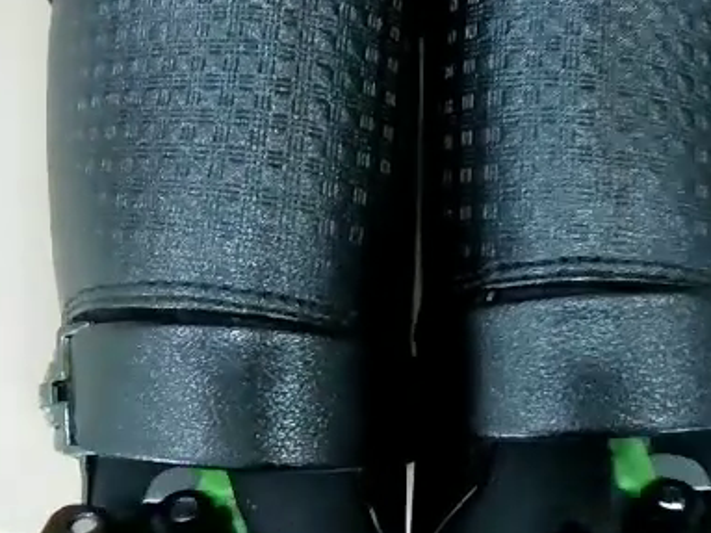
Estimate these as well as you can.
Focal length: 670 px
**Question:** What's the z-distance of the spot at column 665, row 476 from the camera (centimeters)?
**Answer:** Approximately 9.6 cm.

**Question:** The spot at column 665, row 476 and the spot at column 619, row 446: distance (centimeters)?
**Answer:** It comes to 1.2 cm.

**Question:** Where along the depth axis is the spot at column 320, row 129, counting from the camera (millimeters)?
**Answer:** Close to 104 mm.

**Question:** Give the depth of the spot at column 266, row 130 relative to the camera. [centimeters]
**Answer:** Maybe 10.2 cm.

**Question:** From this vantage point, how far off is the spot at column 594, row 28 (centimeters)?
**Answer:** Close to 9.8 cm.

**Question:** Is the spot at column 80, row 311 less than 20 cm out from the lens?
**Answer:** Yes

